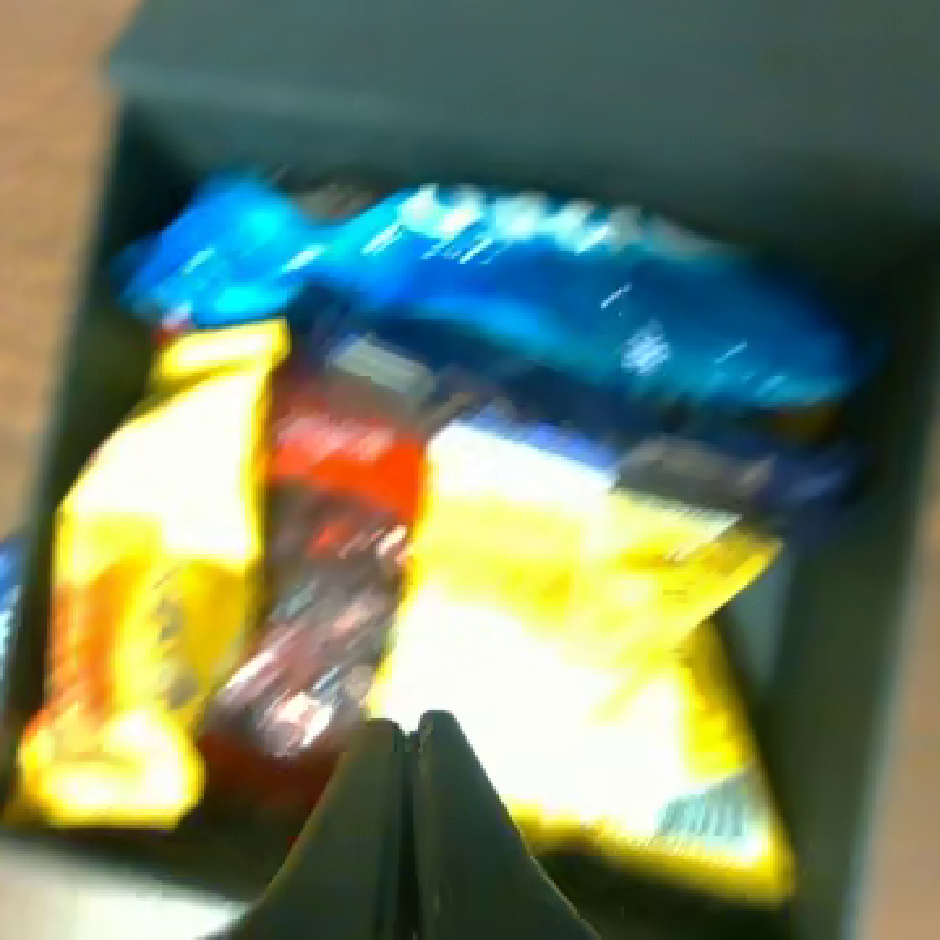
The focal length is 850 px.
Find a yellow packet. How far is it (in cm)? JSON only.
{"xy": [160, 510], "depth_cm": 19.6}
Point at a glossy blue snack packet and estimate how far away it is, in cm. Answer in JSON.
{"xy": [612, 298], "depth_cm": 20.4}
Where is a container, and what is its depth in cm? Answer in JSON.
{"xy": [774, 118], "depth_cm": 18.0}
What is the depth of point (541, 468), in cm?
19.9
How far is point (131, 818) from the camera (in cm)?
20.8
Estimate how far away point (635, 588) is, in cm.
20.4
